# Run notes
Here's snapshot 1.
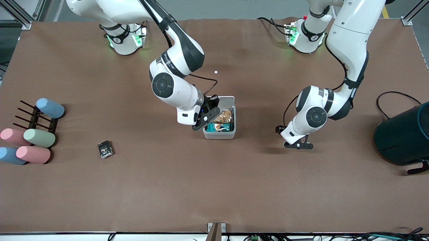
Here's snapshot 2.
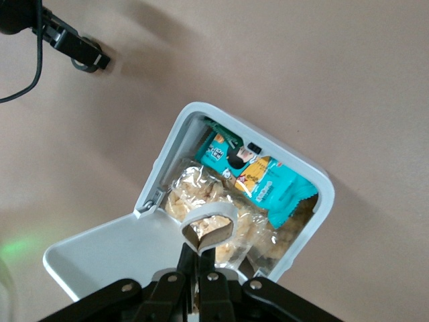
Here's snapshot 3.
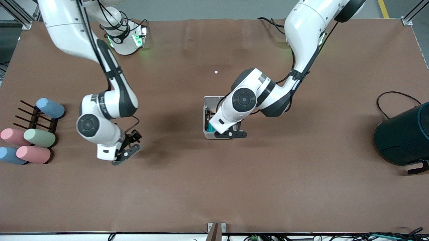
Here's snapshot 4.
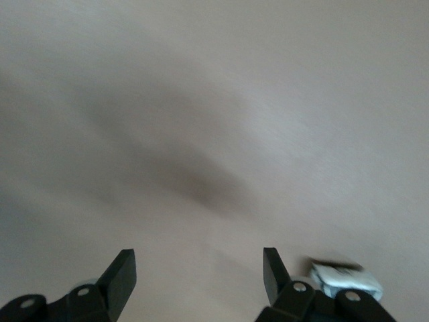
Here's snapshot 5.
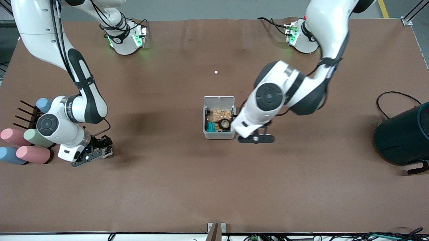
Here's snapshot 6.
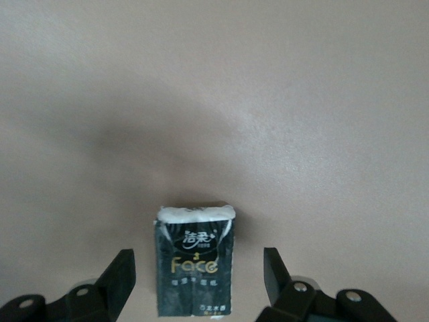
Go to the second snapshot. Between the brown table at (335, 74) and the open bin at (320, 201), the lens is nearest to the open bin.
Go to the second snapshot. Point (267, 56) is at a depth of 0.325m.
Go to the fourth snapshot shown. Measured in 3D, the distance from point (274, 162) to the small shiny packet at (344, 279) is 0.113m.
